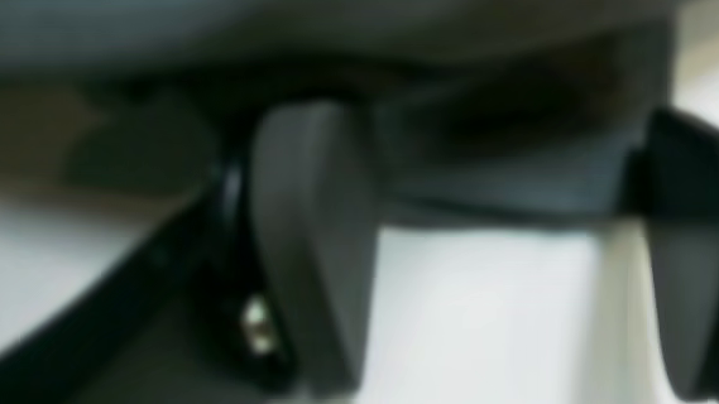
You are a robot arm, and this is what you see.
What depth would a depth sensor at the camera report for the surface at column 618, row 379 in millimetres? 119 mm
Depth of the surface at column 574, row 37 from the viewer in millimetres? 119 mm
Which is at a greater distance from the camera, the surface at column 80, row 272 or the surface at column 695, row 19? The surface at column 80, row 272
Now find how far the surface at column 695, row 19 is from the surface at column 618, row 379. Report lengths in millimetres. 69 mm
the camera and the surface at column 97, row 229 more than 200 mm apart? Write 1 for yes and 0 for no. 0
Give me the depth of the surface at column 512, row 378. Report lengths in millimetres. 121 mm
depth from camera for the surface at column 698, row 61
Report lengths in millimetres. 120 mm
